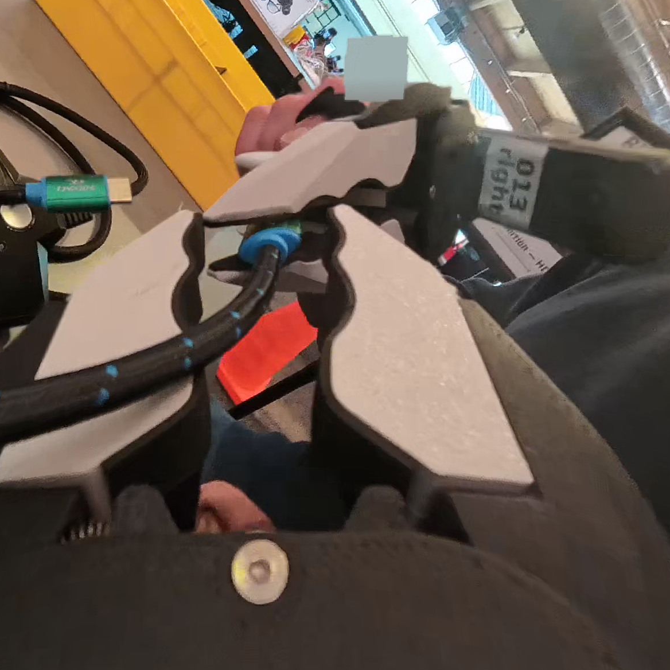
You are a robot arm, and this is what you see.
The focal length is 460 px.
Operator: Find the distance between point (515, 180) and point (346, 134). Give it in centimeters. Round it.
Robot: Approx. 11 cm.
Operator: Next: depth of point (265, 500) minus depth of point (346, 134). Give it in centimeters. Round it.
Robot: Approx. 16 cm.
Operator: point (575, 93) further from lens than point (266, 353)
(Y/N)
Robot: Y.
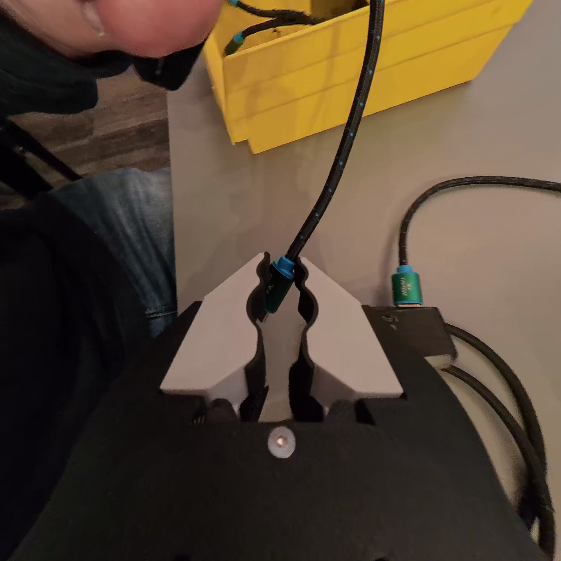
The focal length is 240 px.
Operator: Find the distance between point (100, 109) and the worktop @ (455, 242). Give it in centimeters. Round it.
Robot: Approx. 199 cm.
Operator: Next: depth of the yellow bin @ (349, 76) minus depth of point (197, 404). Give it in centimeters. Round it.
Robot: Approx. 16 cm.
Operator: point (307, 303) further from lens than the worktop @ (455, 242)
(Y/N)
Robot: N.
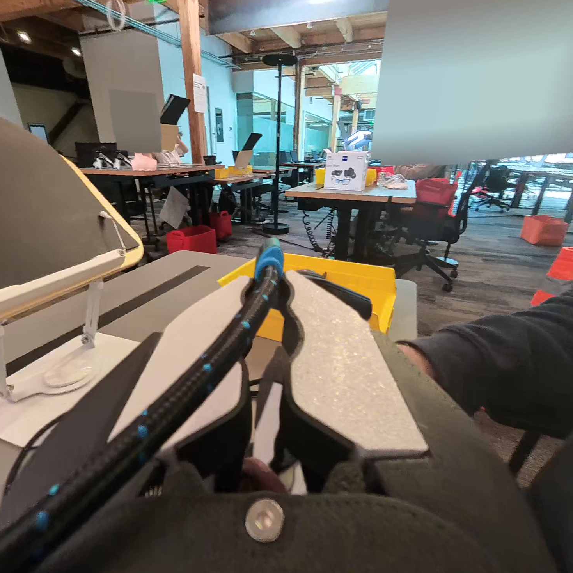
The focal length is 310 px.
Operator: Find the distance between point (433, 320) and the white stand @ (47, 385). Give it in centimeters. Round it.
Robot: Approx. 218 cm.
Operator: Next: depth of point (433, 320) minus depth of point (52, 245). Give it in centimeters. Round it.
Robot: Approx. 176 cm.
Operator: point (314, 442) further from lens than point (45, 412)
(Y/N)
Robot: N.
